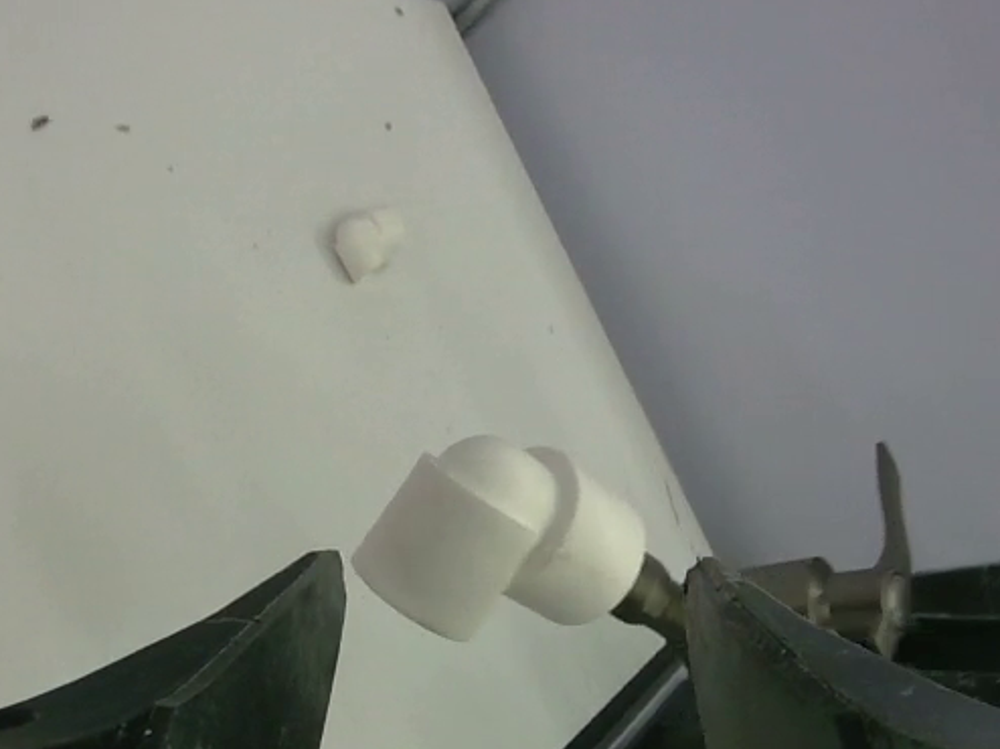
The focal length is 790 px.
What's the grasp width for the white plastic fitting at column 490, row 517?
55 millimetres.
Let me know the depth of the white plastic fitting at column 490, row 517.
163 millimetres.
